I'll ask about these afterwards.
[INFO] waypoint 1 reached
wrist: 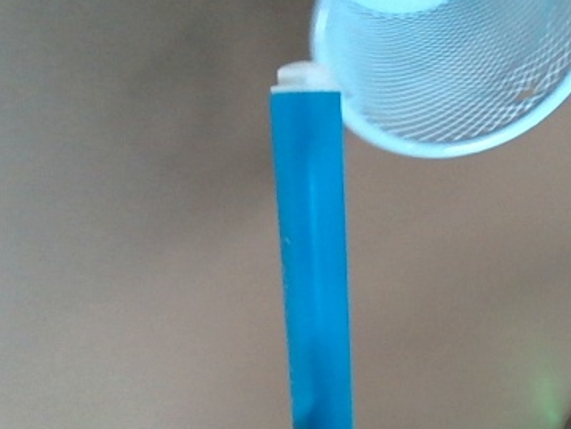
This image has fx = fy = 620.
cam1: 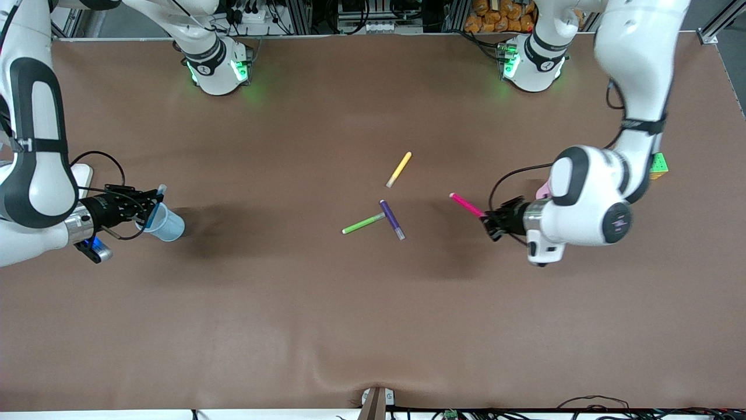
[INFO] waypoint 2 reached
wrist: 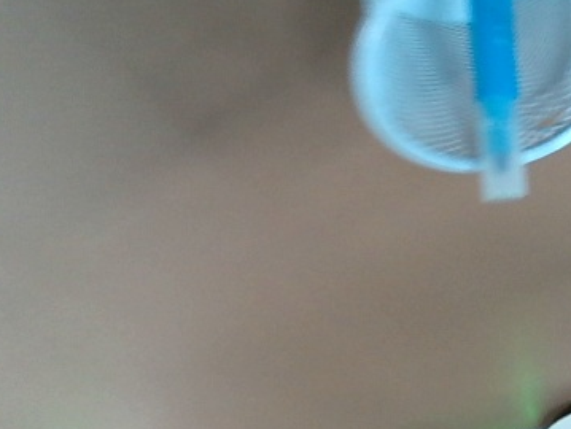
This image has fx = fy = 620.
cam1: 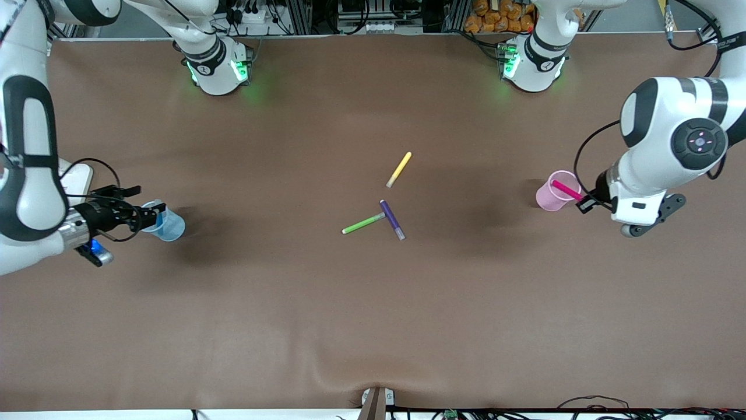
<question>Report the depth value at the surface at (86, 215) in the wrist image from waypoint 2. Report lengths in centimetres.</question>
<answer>39.8 cm</answer>
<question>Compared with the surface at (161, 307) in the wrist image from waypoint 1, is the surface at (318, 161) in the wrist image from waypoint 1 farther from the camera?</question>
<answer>no</answer>
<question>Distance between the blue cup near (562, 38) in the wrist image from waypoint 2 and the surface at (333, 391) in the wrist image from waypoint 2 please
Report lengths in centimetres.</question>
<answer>41.3 cm</answer>
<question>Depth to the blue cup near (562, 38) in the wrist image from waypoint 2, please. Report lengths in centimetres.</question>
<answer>22.4 cm</answer>
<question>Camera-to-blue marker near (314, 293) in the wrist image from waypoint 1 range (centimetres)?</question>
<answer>13.1 cm</answer>
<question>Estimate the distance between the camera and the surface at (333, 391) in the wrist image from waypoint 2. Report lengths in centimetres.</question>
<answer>56.2 cm</answer>
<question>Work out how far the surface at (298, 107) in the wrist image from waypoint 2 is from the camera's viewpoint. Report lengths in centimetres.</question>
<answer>32.7 cm</answer>
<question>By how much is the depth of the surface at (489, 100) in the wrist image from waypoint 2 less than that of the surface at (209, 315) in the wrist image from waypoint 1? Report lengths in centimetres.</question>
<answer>21.6 cm</answer>
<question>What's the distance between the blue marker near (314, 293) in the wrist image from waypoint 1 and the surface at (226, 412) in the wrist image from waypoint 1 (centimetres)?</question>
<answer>42.4 cm</answer>
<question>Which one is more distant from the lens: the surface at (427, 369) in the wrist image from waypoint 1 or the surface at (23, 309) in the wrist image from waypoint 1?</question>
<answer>the surface at (427, 369) in the wrist image from waypoint 1</answer>
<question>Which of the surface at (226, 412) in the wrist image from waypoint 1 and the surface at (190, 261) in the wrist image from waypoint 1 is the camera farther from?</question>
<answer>the surface at (226, 412) in the wrist image from waypoint 1</answer>
